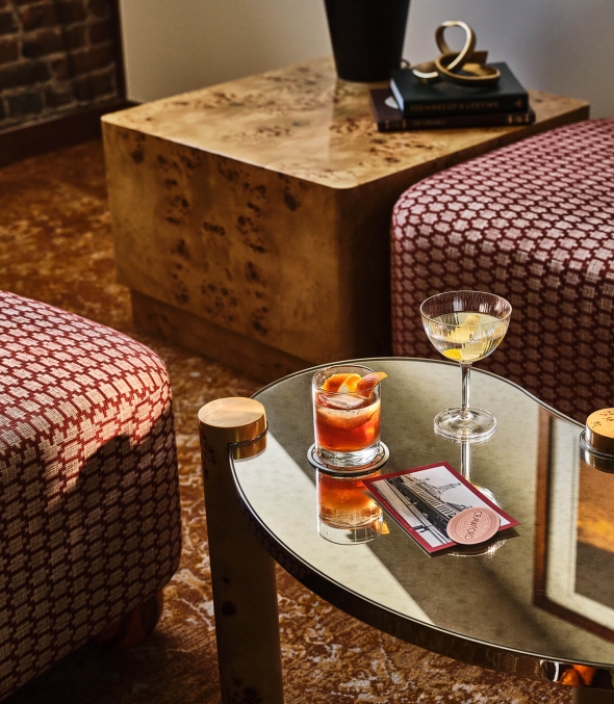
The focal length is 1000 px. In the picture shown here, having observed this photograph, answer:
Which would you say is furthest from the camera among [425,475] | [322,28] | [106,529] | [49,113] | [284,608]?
[49,113]

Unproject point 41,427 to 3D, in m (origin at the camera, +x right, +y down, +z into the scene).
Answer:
(-0.27, 0.08, 1.02)

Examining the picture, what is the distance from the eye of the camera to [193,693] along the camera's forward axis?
3.83ft

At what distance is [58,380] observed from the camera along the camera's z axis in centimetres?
109

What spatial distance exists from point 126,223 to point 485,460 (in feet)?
3.93

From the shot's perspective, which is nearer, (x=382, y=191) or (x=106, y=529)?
(x=106, y=529)

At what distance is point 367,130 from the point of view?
6.23ft

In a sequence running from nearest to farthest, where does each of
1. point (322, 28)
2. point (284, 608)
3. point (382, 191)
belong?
point (284, 608), point (382, 191), point (322, 28)

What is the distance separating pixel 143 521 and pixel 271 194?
2.35 ft

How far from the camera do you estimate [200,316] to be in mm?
1937

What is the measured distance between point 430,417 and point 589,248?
0.48m

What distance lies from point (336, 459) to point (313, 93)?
4.47 ft

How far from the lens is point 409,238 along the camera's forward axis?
1537 millimetres

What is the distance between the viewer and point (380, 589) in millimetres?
795

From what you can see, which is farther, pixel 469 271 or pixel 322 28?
pixel 322 28

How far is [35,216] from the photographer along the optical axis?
8.95 feet

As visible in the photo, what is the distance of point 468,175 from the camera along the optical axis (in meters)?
1.64

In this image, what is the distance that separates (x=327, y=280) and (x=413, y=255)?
0.57 feet

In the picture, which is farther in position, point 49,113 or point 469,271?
point 49,113

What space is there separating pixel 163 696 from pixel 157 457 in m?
0.28

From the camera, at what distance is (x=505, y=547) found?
0.83m

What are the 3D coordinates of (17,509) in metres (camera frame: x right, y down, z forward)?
(-0.29, 0.16, 1.00)

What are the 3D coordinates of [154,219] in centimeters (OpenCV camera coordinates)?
(-29, -25, 191)
